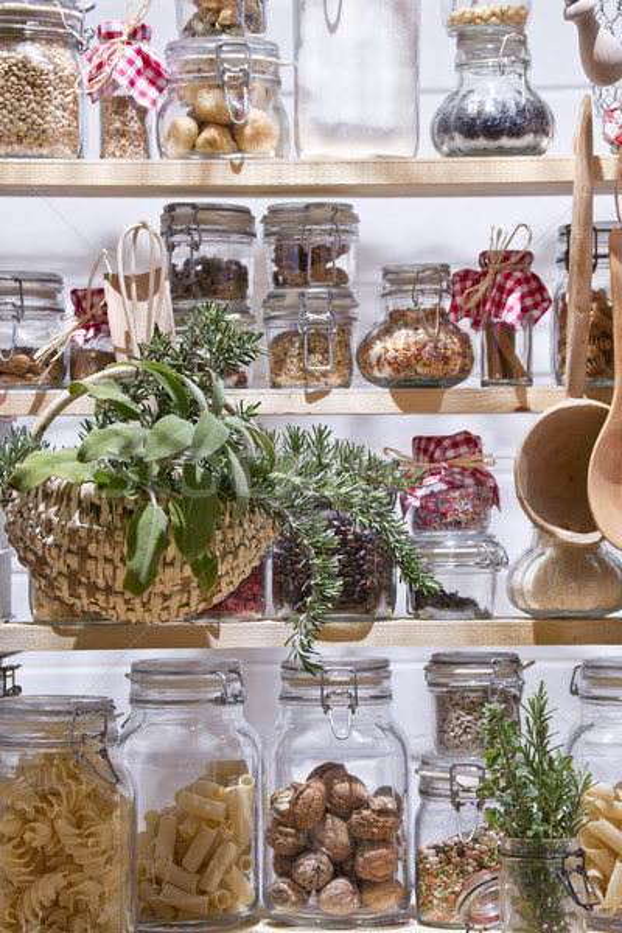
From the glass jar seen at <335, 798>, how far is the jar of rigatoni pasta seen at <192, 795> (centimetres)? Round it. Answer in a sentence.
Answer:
The jar of rigatoni pasta seen at <192, 795> lies at a distance from the glass jar seen at <335, 798> of about 12 centimeters.
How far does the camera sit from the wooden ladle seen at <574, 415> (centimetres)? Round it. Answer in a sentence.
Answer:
The depth of the wooden ladle seen at <574, 415> is 164 centimeters.
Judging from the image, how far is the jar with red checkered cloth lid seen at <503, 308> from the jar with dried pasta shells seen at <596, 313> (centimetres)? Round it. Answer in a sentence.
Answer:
The Euclidean distance from the jar with red checkered cloth lid seen at <503, 308> to the jar with dried pasta shells seen at <596, 313> measures 8 centimeters.
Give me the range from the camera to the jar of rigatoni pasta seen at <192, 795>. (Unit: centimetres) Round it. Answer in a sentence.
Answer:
The jar of rigatoni pasta seen at <192, 795> is at a depth of 164 centimeters.
